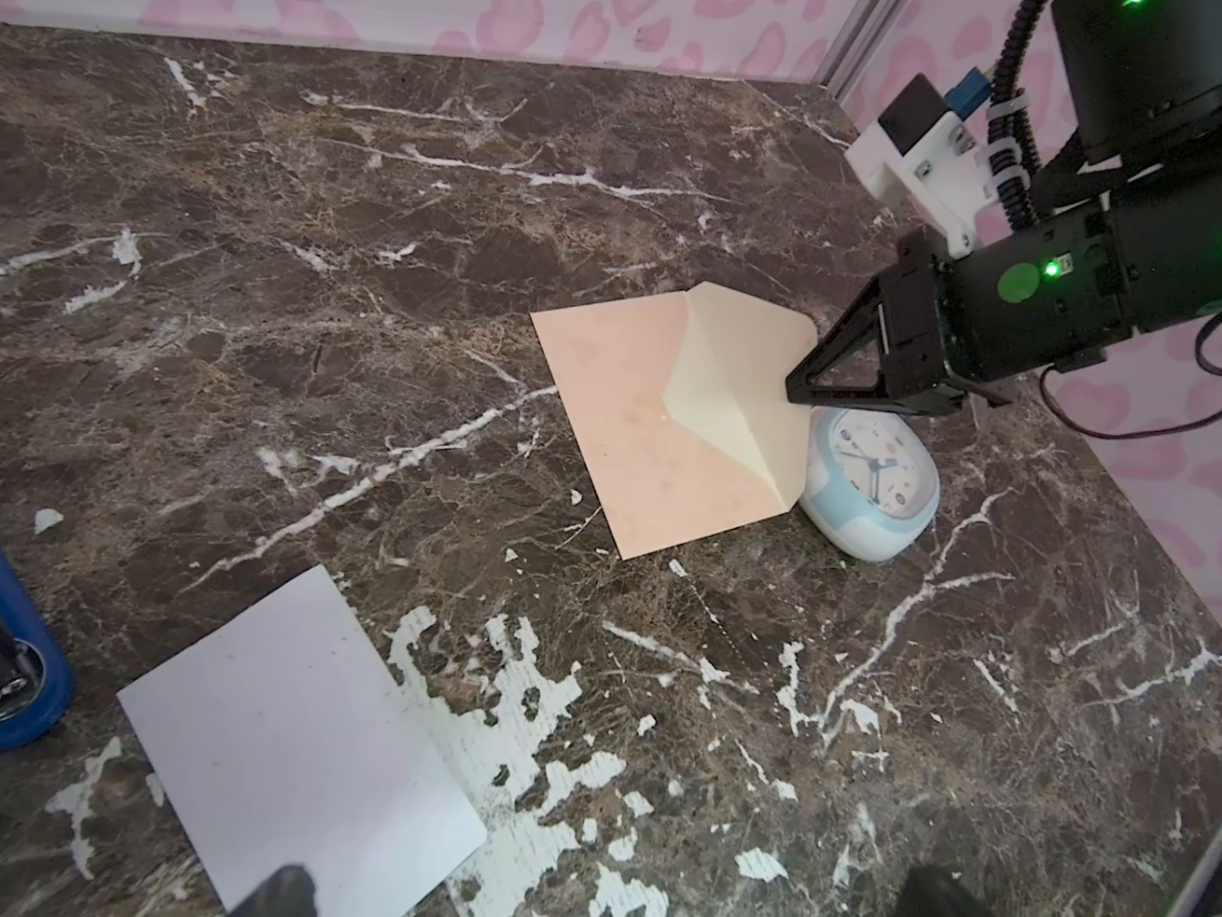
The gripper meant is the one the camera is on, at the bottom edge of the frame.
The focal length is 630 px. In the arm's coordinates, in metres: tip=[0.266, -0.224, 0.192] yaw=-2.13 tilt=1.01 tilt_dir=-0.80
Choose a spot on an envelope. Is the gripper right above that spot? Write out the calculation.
Envelope: at (673, 367)
Going straight down, the gripper lands at: (428, 911)
Gap right in the image ~ 0.123 m
Gap up in the image ~ 0.295 m
Image right, in the arm's axes = (cos(yaw), sin(yaw)) = (cos(-2.13), sin(-2.13)) = (-0.531, -0.848)
Image up, in the arm's axes = (-sin(yaw), cos(yaw)) = (0.848, -0.531)
Move = gap right * image right + gap up * image up = 0.123 * (-0.531, -0.848) + 0.295 * (0.848, -0.531) = (0.185, -0.261) m
New position = tip + move = (0.266, -0.224) + (0.185, -0.261) = (0.451, -0.485) m
Length of the move = sqrt(0.185**2 + (-0.261)**2) = 0.320 m
Lined up (within 0.02 m)? 0.320 >= 0.02, so no
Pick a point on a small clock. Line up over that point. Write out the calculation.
Small clock: at (873, 476)
Going straight down, the gripper lands at: (428, 911)
Gap right in the image ~ 0.240 m
Gap up in the image ~ 0.220 m
Image right, in the arm's axes = (cos(yaw), sin(yaw)) = (cos(-2.13), sin(-2.13)) = (-0.531, -0.848)
Image up, in the arm's axes = (-sin(yaw), cos(yaw)) = (0.848, -0.531)
Move = gap right * image right + gap up * image up = 0.240 * (-0.531, -0.848) + 0.220 * (0.848, -0.531) = (0.059, -0.320) m
New position = tip + move = (0.266, -0.224) + (0.059, -0.320) = (0.325, -0.544) m
Length of the move = sqrt(0.059**2 + (-0.320)**2) = 0.325 m
Already lined up (within 0.02 m)? 0.325 >= 0.02, so no
